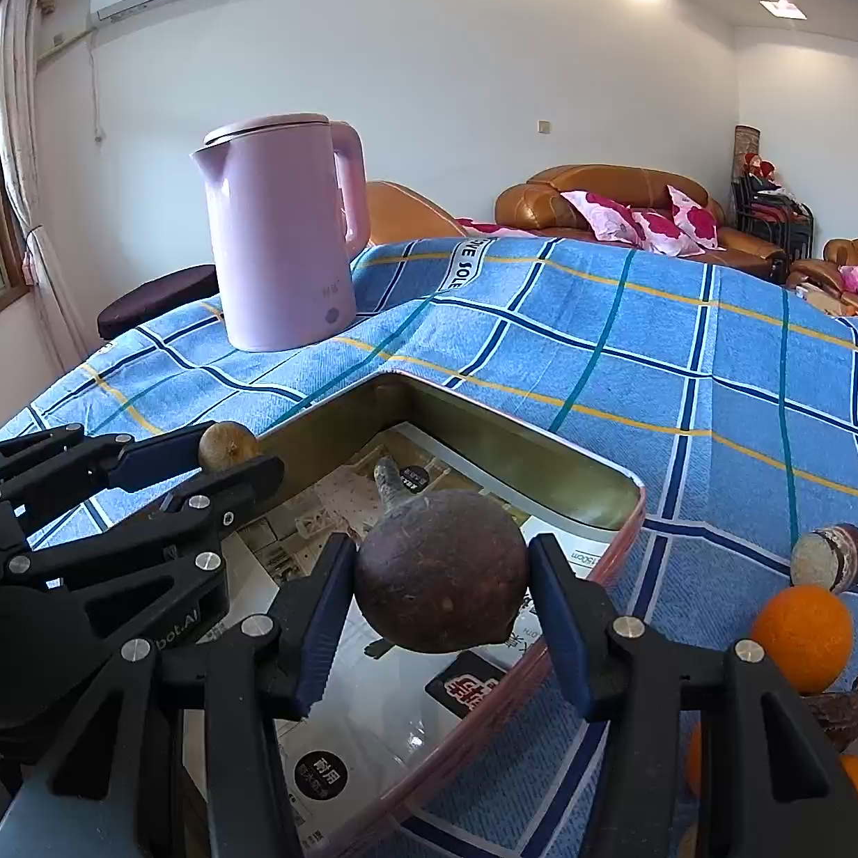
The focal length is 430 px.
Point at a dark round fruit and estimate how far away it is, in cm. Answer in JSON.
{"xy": [443, 570], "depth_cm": 9.7}
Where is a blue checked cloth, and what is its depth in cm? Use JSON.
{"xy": [765, 419], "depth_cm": 23.4}
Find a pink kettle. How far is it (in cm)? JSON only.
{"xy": [285, 237], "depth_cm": 32.2}
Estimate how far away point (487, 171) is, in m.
2.17
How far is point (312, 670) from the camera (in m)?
0.07
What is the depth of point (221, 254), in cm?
33.4
